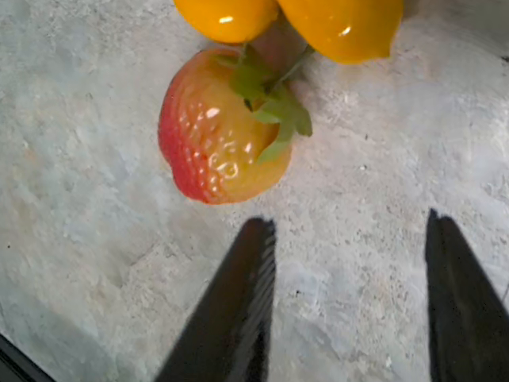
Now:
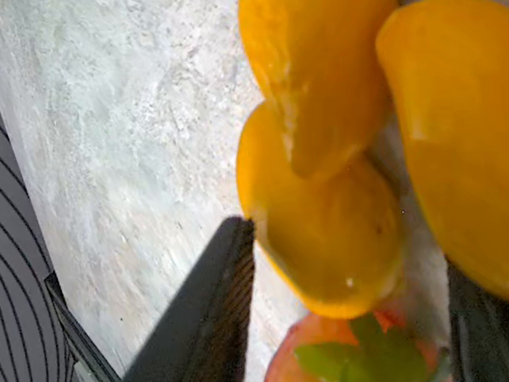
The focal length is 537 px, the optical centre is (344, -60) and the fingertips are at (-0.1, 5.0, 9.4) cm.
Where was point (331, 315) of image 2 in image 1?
[226, 41]
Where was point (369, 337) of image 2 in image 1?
[248, 52]
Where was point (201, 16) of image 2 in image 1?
out of view
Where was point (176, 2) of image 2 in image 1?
out of view
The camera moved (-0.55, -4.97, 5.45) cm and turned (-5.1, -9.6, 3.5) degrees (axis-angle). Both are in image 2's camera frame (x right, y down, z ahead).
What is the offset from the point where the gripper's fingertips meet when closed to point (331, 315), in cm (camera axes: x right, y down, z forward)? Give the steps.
Same point in image 1: (226, 41)
Lens distortion: small
Corrected for the turn = (226, 41) rotated by (5.1, 9.6, -3.5) degrees = (323, -5)
Parallax in y = -5 - 315 = -320 px
Pixels from centre = -5 - (-60) = 55 px
Depth = (focal length * move down - pixels from centre * move ahead) / parallax = (537 * (-4.97) - 55 * 5.45) / (-320) = (-2668.89 - 299.75) / (-320) = -2968.64 / (-320) = 9.3 cm
Right of the camera ≈ -0.2 cm
Down from the camera ≈ 6.1 cm
From the fingertips = (right, down, depth) - fingertips = (-0.2, 6.1, 9.3) - (-0.1, 5.0, 9.4) = (-0.1, 1.1, -0.1) cm
Is that point where the fingertips would close? yes
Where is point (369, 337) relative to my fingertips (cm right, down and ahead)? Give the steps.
Same point in image 1: (248, 52)
Lens distortion: small
Corrected for the turn = (248, 52) rotated by (5.1, 9.6, -3.5) degrees = (345, 4)
Parallax in y = 4 - 337 = -333 px
Pixels from centre = 4 - (-60) = 64 px
Depth = (focal length * move down - pixels from centre * move ahead) / parallax = (537 * (-4.97) - 64 * 5.45) / (-333) = (-2668.89 - 348.8) / (-333) = -3017.69 / (-333) = 9.1 cm
Right of the camera ≈ 0.4 cm
Down from the camera ≈ 6.3 cm
From the fingertips = (right, down, depth) - fingertips = (0.4, 6.3, 9.1) - (-0.1, 5.0, 9.4) = (0.5, 1.3, -0.3) cm
Is that point where the fingertips would close? yes
